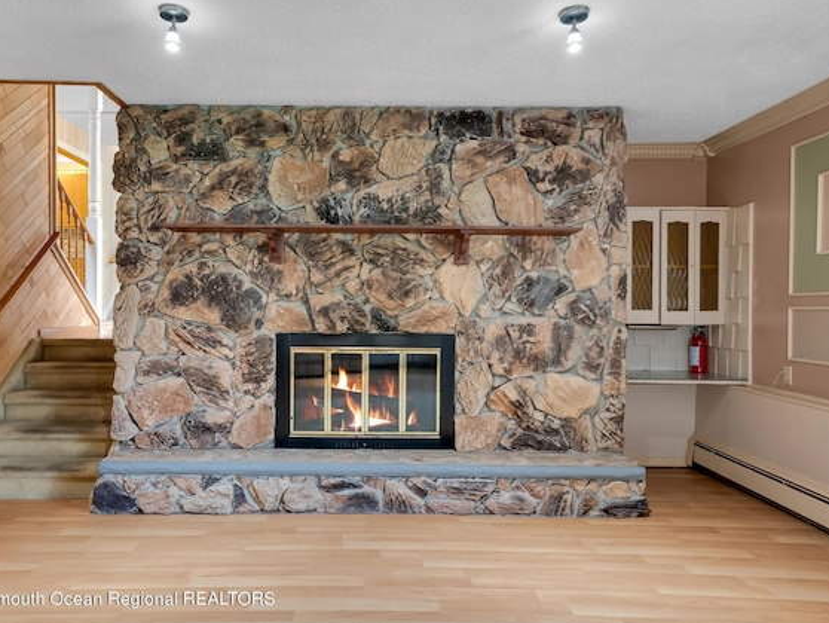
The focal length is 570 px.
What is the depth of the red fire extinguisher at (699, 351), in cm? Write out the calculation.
Edges: (698, 327), (698, 375)
True size ≈ 34.2 cm
Apparent size = 375 − 327 = 48 px
Distance from the camera = focal length × true size ÷ apparent size = 570 × 34.2 ÷ 48 = 406.1 cm
